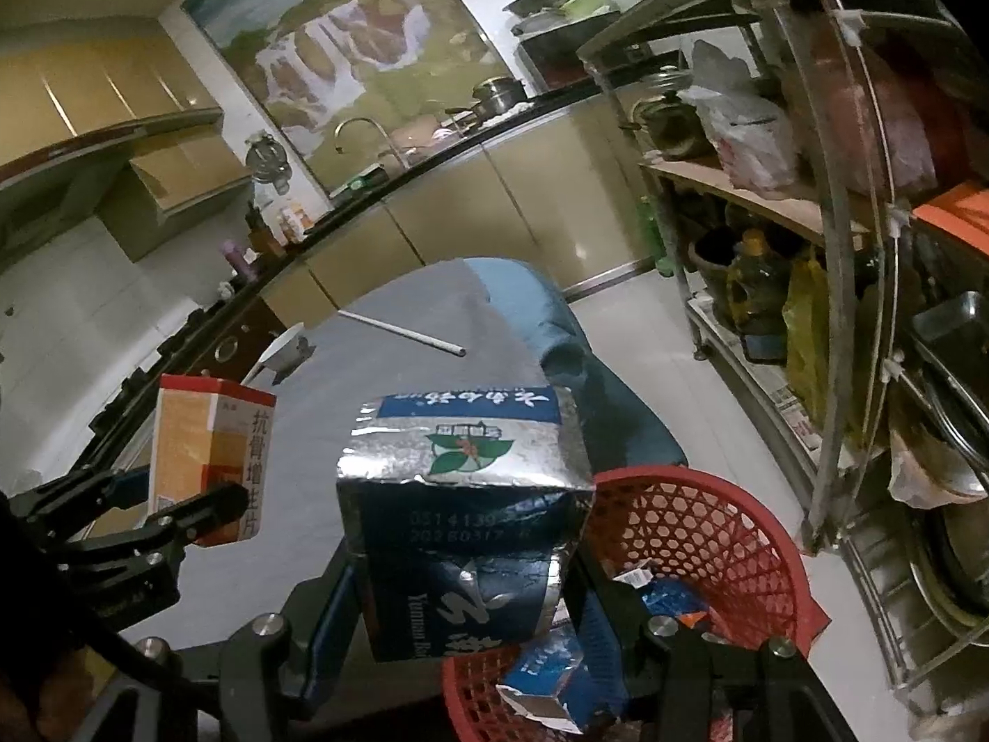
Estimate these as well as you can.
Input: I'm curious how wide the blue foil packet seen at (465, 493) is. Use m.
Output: 0.053 m
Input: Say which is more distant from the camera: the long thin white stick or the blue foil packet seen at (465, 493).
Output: the long thin white stick
